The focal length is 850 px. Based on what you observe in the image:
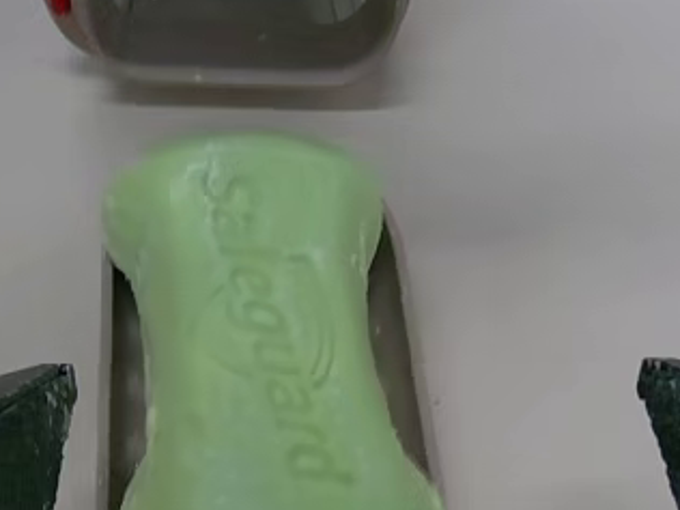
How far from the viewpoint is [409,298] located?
0.163m

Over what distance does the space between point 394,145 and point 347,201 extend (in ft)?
0.151

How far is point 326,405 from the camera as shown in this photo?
11.9 cm

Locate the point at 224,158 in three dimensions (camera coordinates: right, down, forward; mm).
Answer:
(-20, -16, 144)

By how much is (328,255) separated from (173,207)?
0.026 metres

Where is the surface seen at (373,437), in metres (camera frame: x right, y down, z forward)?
(0.005, 0.026, 0.119)

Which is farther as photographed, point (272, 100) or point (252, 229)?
point (272, 100)

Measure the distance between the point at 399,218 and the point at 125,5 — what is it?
76 mm

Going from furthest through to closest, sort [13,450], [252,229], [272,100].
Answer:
1. [272,100]
2. [252,229]
3. [13,450]

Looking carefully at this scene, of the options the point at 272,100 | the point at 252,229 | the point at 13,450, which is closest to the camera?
the point at 13,450

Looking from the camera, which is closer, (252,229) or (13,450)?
(13,450)

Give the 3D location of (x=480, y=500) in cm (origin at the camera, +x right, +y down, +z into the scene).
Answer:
(2.3, 4.1, 13.9)

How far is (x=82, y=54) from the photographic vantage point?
19.7cm

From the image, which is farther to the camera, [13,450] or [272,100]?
[272,100]

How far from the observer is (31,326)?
0.150 meters

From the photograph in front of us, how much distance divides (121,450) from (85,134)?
76mm

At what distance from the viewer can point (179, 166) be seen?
0.142m

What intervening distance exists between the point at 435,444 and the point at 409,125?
0.079 m

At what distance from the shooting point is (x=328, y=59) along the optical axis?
0.190 meters

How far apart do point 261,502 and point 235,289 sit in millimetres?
35

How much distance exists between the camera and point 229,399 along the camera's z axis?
0.117 metres

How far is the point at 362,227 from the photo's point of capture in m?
0.148

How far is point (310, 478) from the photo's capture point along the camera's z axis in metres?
0.111
